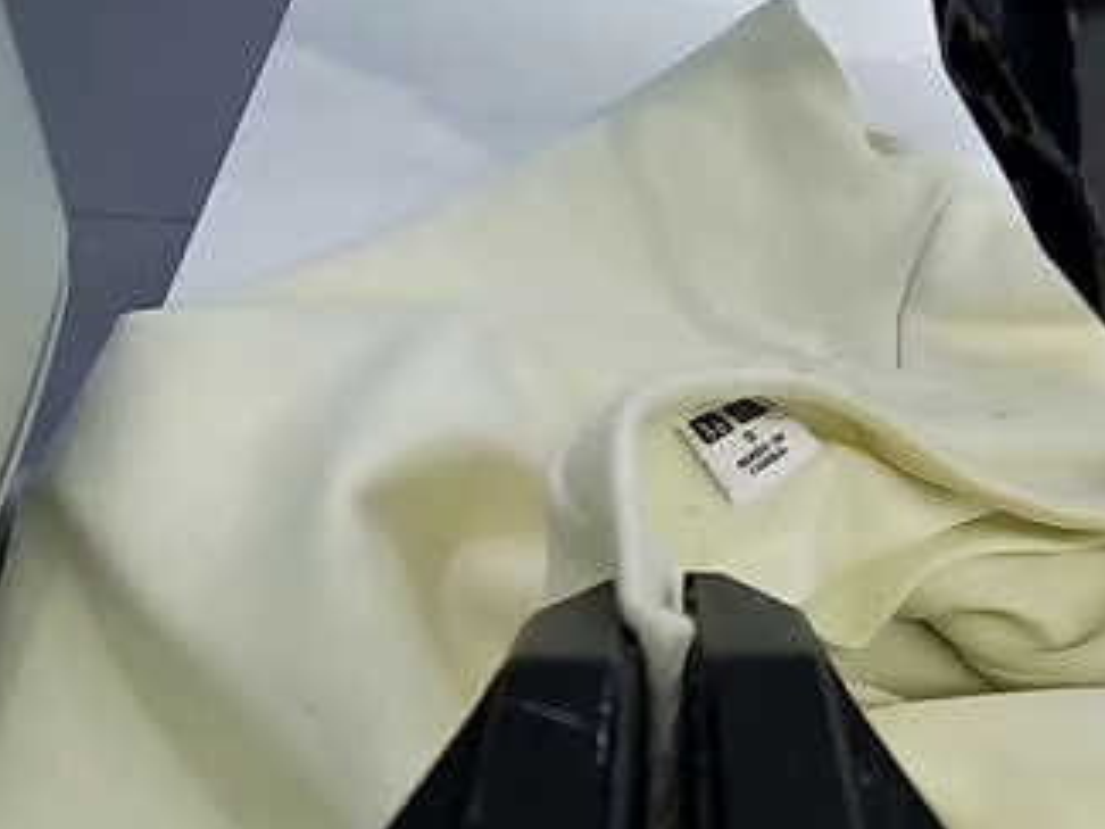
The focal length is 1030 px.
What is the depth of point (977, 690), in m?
0.153
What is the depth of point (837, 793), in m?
0.066
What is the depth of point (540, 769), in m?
0.067
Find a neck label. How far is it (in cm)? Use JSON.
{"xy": [748, 455], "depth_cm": 14.9}
